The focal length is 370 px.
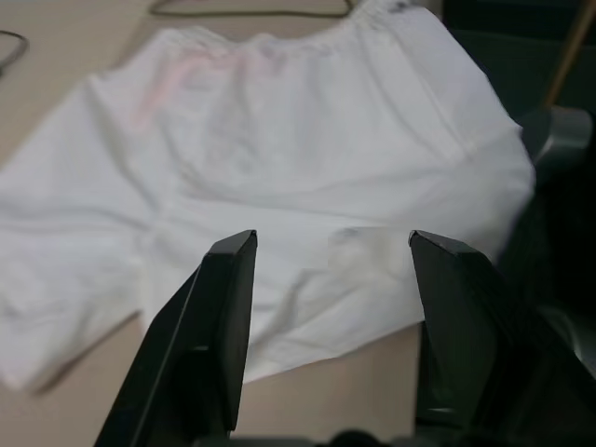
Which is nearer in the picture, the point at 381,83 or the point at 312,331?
the point at 312,331

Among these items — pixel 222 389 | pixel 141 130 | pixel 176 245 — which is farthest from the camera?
pixel 141 130

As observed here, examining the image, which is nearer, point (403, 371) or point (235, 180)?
point (403, 371)

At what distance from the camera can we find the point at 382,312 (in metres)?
0.214

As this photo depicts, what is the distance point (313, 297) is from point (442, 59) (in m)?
0.200

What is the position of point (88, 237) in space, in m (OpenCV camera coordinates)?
(-0.153, 0.010, 0.271)

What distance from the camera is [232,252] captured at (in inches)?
3.14

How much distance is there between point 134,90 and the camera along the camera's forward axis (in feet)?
1.200

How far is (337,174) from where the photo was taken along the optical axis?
0.275 metres

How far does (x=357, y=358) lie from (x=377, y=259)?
2.41 inches

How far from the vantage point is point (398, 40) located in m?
0.295

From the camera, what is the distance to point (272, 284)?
24.0 centimetres

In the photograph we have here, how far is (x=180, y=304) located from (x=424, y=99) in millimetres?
262

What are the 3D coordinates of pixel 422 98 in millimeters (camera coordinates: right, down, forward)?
(97, -96, 276)

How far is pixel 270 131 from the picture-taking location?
30.7 cm

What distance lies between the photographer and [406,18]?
0.953ft

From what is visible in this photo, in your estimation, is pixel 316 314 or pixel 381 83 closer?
pixel 316 314

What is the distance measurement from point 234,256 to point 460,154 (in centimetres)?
21.3

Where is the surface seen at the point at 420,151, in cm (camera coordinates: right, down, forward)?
(9.0, -5.2, 26.0)

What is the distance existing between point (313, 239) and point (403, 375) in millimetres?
101

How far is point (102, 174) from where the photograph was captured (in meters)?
0.311

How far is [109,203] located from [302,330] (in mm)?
183

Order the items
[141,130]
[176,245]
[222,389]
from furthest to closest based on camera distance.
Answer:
[141,130]
[176,245]
[222,389]
